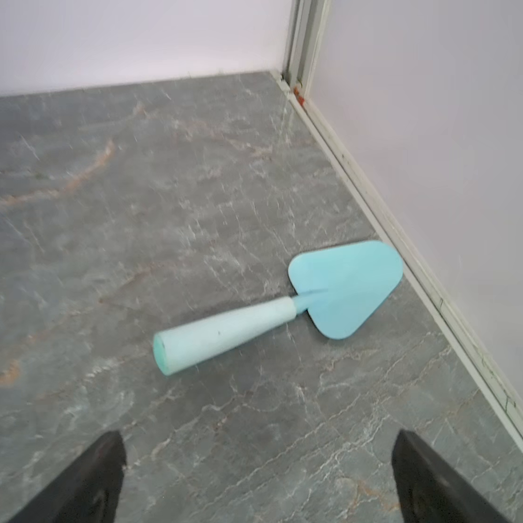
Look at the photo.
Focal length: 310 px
Operator: Gripper aimed at the pale blue trowel seen at (280, 301), within 0.02 m?
Robot: no
Operator: Given the gripper's current pointing direction, how far ahead of the fingertips is the pale blue trowel seen at (280, 301)? Round it.
Robot: 0.14 m
